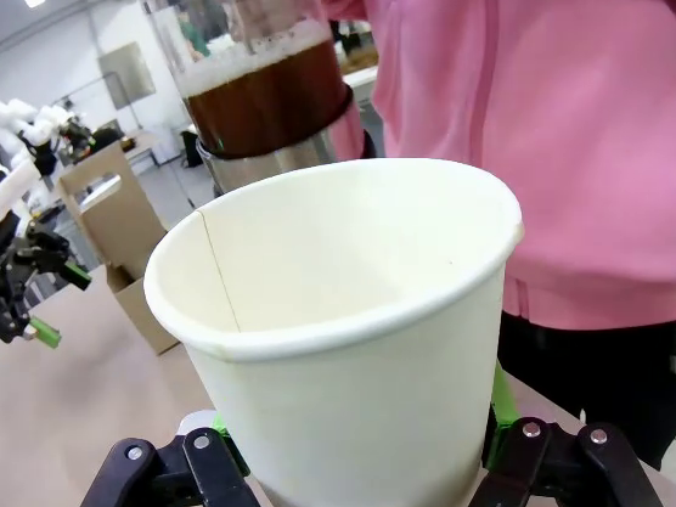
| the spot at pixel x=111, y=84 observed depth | 4.88 metres |
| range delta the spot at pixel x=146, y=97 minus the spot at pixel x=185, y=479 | 5.10 metres |
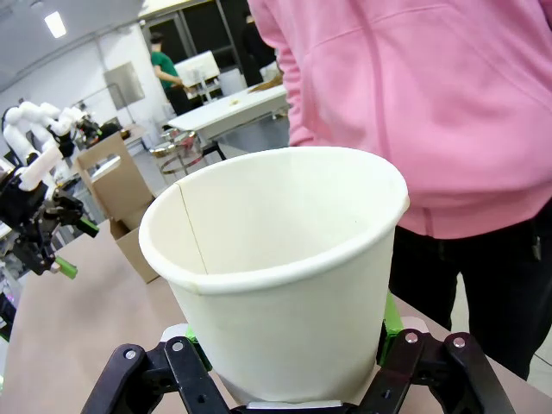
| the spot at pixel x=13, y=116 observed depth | 1.33 metres |
